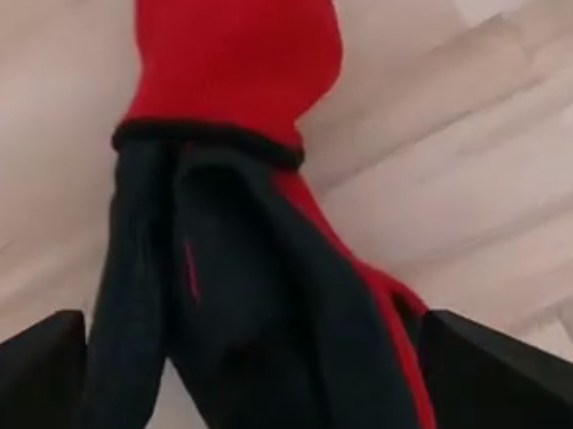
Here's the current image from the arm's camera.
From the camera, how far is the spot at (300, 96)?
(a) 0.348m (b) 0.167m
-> b
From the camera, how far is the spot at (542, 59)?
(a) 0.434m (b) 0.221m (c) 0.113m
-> b
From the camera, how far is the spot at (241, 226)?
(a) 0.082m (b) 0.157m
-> b
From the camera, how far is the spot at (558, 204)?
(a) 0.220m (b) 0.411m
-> a
